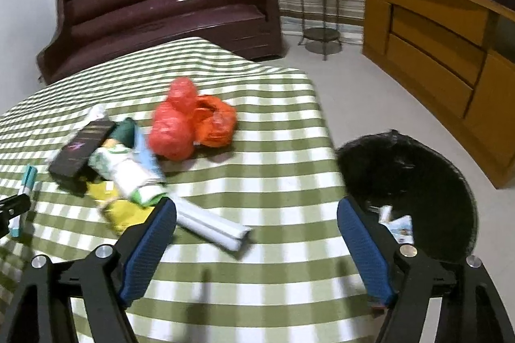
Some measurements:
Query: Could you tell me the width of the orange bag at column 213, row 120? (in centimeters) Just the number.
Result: 3.9
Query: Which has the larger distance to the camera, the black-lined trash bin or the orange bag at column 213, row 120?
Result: black-lined trash bin
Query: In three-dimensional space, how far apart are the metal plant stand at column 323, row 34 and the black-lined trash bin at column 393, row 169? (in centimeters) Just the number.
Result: 158.5
